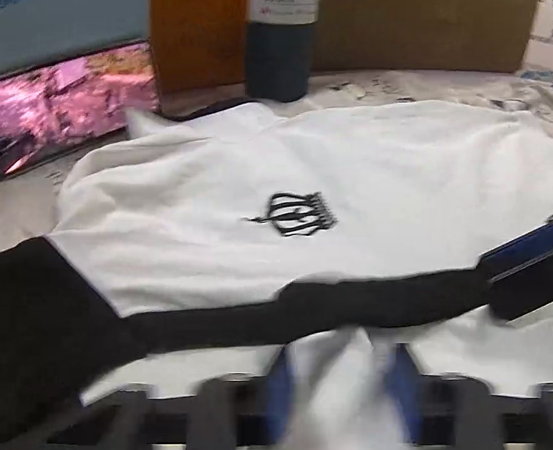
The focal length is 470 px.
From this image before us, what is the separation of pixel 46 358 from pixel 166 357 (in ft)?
0.152

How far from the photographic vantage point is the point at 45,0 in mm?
295

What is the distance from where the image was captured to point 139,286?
186mm

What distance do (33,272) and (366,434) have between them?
0.491 feet

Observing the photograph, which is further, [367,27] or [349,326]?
[367,27]

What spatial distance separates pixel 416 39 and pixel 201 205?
481mm

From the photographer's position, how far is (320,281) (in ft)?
0.624

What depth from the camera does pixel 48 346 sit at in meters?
0.157

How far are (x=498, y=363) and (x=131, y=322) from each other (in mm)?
137

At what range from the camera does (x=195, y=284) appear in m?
0.190

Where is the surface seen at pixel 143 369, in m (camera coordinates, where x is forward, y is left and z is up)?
(0.154, 0.048, -0.050)

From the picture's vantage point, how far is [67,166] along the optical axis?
314 millimetres

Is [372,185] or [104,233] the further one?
[372,185]

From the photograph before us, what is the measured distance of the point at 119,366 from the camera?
15.5 centimetres

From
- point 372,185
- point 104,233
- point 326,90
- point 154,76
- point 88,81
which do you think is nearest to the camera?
point 104,233

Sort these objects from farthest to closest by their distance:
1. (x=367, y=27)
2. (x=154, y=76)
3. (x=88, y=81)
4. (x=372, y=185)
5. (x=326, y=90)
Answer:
(x=367, y=27) > (x=326, y=90) > (x=154, y=76) > (x=88, y=81) > (x=372, y=185)

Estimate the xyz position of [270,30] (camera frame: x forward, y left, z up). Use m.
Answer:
(0.409, 0.010, 0.180)

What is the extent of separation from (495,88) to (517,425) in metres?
0.541

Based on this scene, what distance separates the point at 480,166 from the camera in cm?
28.8

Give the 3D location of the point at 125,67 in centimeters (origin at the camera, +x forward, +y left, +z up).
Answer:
(36.4, 13.0, 13.2)

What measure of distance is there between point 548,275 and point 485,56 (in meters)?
0.617

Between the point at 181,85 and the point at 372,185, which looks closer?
the point at 372,185

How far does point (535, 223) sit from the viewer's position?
23.7cm
